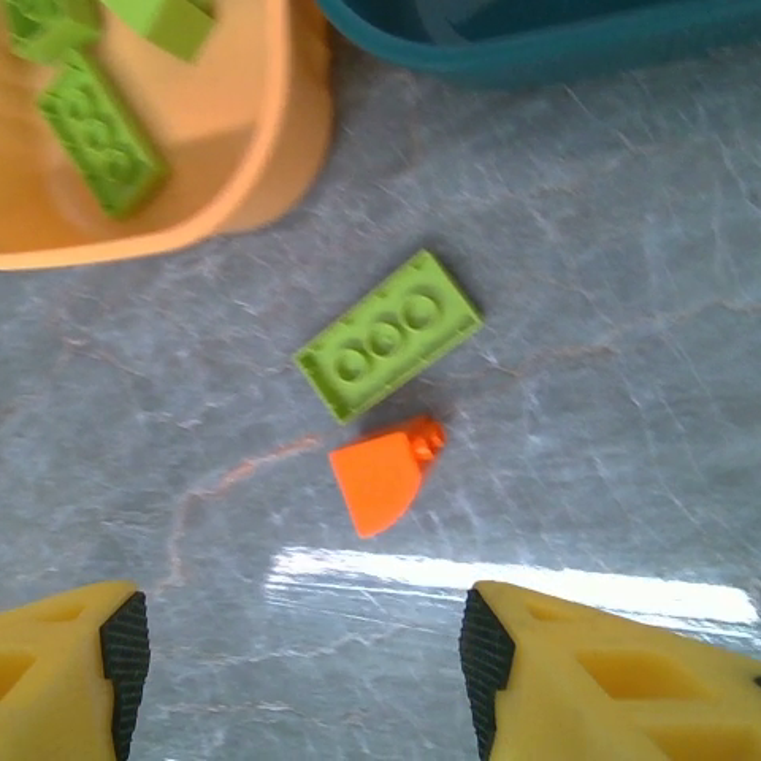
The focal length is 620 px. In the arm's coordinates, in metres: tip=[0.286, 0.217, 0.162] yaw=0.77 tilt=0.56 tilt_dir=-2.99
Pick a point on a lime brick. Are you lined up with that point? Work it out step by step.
Lime brick: at (390, 333)
Where the gripper would land: (486, 422)
Error right in the image ≈ -0.032 m
Error up in the image ≈ 0.031 m
Image right, in the arm's axes = (cos(yaw), sin(yaw)) = (cos(0.77), sin(0.77)) = (0.718, 0.696)
Image up, in the arm's axes = (-sin(yaw), cos(yaw)) = (-0.696, 0.718)
Move = error right × image right + error up × image up = -0.032 × (0.718, 0.696) + 0.031 × (-0.696, 0.718) = (-0.045, 0.000) m
Target = tip + move = (0.286, 0.217) + (-0.045, 0.000) = (0.241, 0.217) m
Distance to move = √((-0.045)² + 0.000²) = 0.045 m
Lined up (within 0.02 m)? 0.045 ≥ 0.02, so no
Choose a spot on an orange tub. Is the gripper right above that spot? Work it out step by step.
Orange tub: at (249, 159)
Where the gripper would land: (486, 422)
Error right in the image ≈ -0.055 m
Error up in the image ≈ 0.084 m
Image right, in the arm's axes = (cos(yaw), sin(yaw)) = (cos(0.77), sin(0.77)) = (0.718, 0.696)
Image up, in the arm's axes = (-sin(yaw), cos(yaw)) = (-0.696, 0.718)
Move = error right × image right + error up × image up = -0.055 × (0.718, 0.696) + 0.084 × (-0.696, 0.718) = (-0.098, 0.022) m
Target = tip + move = (0.286, 0.217) + (-0.098, 0.022) = (0.188, 0.239) m
Distance to move = √((-0.098)² + 0.022²) = 0.100 m
Lined up (within 0.02 m)? 0.100 ≥ 0.02, so no
